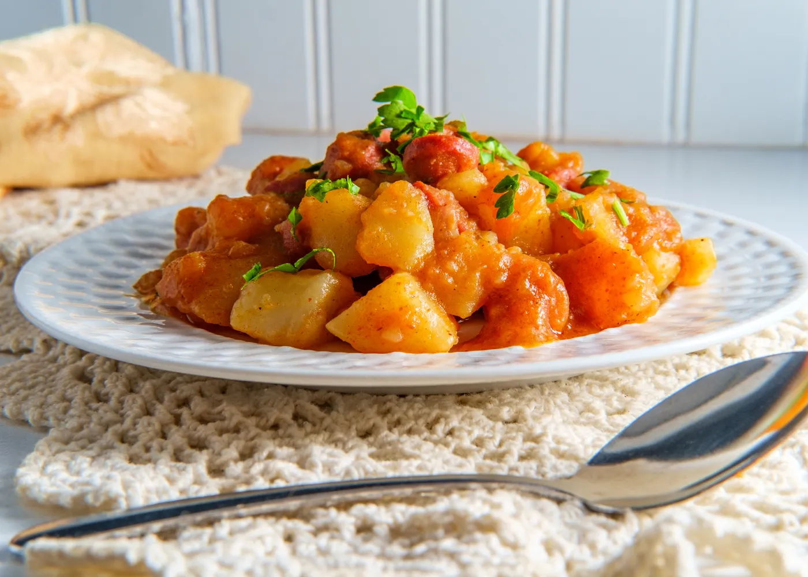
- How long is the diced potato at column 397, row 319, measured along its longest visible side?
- 3.4 cm.
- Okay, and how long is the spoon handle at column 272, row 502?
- 12.6 cm.
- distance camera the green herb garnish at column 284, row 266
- 39.7 cm.
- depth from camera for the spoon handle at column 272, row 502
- 31.2 cm.
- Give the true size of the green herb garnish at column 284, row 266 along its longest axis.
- 2.7 cm.
